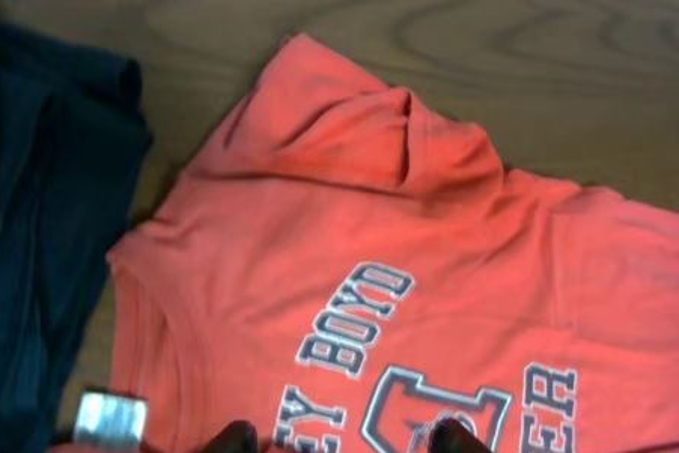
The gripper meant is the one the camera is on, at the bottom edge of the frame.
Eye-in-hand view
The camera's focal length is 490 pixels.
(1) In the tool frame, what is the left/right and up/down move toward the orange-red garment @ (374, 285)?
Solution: right: 2.1 cm and down: 9.1 cm
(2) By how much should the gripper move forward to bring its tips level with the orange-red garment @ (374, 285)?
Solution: about 24.1 cm
